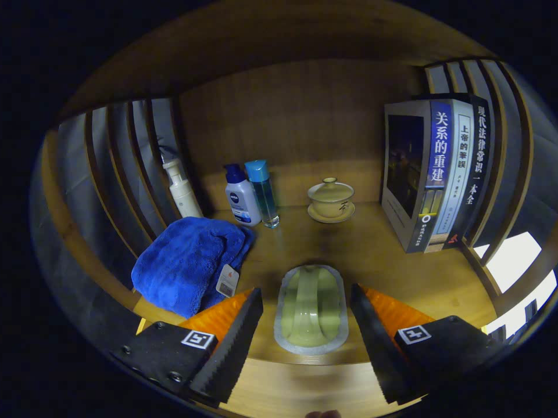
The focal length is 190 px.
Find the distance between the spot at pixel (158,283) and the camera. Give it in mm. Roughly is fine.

Around 209 mm

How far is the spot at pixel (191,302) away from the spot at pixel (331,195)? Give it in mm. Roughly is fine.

Around 286 mm

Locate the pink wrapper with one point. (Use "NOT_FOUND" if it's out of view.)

NOT_FOUND

